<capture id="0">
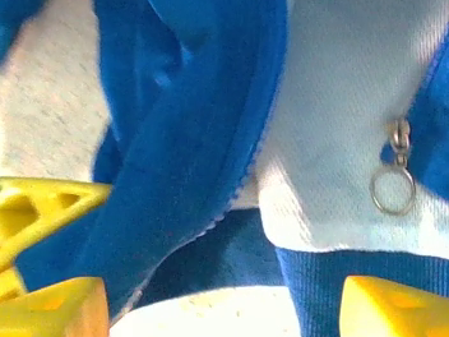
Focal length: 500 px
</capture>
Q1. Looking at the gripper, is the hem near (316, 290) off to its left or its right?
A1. right

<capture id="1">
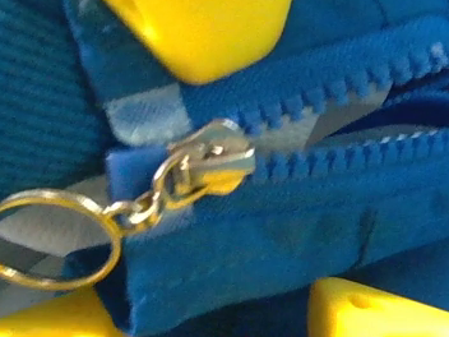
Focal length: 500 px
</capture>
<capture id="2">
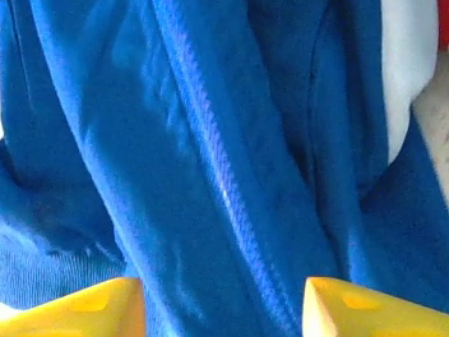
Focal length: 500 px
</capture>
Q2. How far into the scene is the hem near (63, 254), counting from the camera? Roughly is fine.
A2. 10 in

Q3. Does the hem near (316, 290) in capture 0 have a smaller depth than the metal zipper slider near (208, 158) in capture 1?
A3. no

